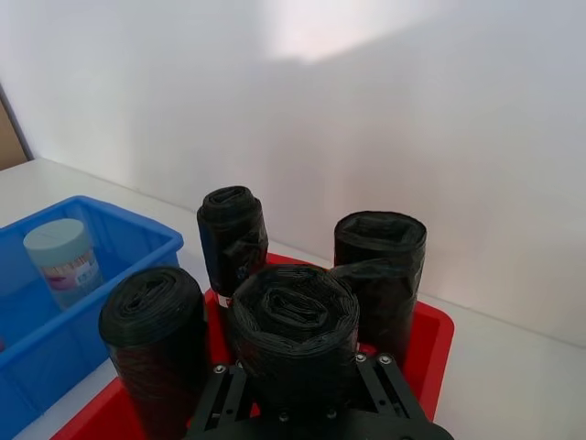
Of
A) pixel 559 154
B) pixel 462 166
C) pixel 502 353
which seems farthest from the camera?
pixel 502 353

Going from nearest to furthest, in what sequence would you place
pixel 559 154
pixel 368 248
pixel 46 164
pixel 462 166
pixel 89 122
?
1. pixel 368 248
2. pixel 559 154
3. pixel 462 166
4. pixel 89 122
5. pixel 46 164

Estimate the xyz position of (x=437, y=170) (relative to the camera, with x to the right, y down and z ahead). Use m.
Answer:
(0.124, -0.042, 0.306)

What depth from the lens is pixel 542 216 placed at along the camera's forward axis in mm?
279

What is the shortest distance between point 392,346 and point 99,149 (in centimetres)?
54.9

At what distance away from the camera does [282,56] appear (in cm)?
33.0

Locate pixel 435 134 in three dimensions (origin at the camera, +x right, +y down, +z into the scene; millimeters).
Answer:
(117, -70, 292)

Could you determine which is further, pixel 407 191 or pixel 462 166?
pixel 407 191

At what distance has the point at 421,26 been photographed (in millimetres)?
261

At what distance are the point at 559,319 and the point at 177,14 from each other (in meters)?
0.465

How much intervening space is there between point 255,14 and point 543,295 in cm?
35.6

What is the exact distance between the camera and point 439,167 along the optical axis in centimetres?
30.3

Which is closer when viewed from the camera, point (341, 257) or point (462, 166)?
point (341, 257)

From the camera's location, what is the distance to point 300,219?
1.361 ft

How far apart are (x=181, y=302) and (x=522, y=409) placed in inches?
10.85

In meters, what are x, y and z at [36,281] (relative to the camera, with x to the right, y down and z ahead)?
(-0.275, 0.066, 0.385)

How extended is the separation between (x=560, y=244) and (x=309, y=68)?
253 millimetres

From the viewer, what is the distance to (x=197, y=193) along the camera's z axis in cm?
49.3

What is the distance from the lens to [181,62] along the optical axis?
0.397 metres

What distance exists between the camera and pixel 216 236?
216 millimetres

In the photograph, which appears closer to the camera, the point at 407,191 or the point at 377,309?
the point at 377,309

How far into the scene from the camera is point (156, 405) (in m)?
0.157

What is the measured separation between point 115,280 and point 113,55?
1.023 feet
